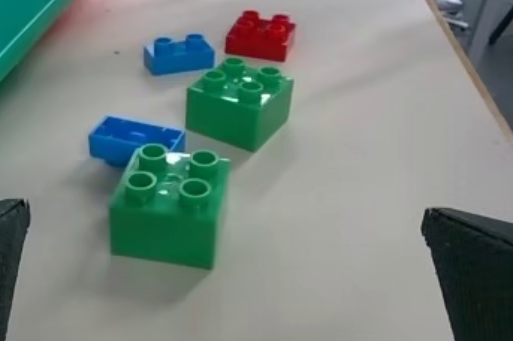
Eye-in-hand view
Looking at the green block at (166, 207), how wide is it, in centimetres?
The true width of the green block at (166, 207) is 3.4 cm.
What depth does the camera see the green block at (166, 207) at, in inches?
The distance from the camera to the green block at (166, 207) is 7.0 in.
